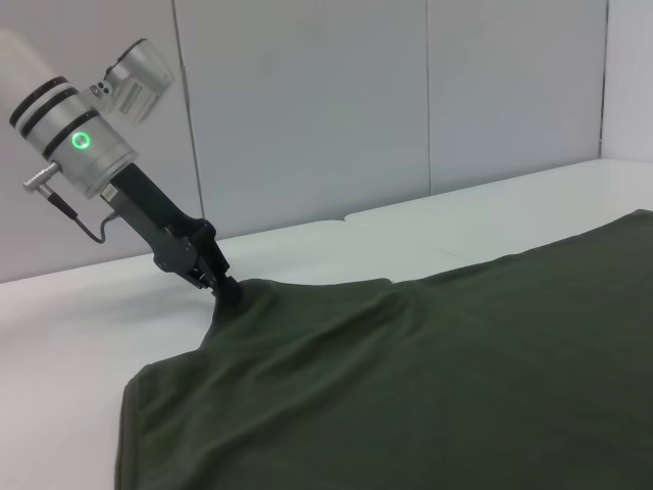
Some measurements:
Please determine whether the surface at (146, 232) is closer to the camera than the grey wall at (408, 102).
Yes

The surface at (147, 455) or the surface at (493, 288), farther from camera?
The surface at (493, 288)

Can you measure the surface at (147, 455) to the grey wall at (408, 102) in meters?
0.716 m

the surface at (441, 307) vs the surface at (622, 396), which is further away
The surface at (441, 307)

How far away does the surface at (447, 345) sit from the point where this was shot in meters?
0.452 m

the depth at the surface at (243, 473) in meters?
0.325 m

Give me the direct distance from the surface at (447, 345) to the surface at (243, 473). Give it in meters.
0.187 m

